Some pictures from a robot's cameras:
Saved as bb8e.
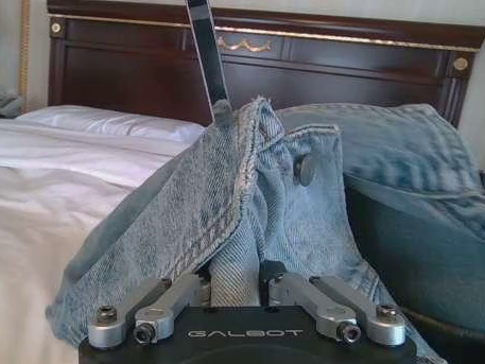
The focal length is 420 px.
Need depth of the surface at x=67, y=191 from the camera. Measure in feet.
About 2.6ft.
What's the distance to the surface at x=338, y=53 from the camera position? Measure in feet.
That's 5.8ft.
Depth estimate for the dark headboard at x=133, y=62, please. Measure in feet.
Its depth is about 6.4ft.
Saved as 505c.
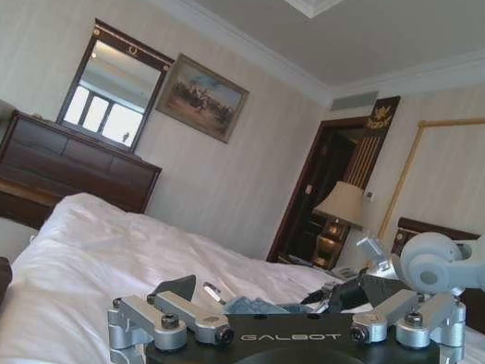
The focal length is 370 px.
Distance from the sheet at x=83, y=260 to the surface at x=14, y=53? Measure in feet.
Straight line: 10.5ft.
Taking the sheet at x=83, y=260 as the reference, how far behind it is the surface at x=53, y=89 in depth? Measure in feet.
It's 8.5ft deeper.
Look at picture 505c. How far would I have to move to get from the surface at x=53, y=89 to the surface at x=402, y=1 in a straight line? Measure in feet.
About 9.5ft apart.
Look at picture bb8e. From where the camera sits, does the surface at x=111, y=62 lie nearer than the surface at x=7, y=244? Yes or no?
No.
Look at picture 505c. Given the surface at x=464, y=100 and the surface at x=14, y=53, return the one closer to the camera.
The surface at x=464, y=100 is nearer the lens.
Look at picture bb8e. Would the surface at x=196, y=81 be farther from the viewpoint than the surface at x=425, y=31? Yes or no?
Yes.
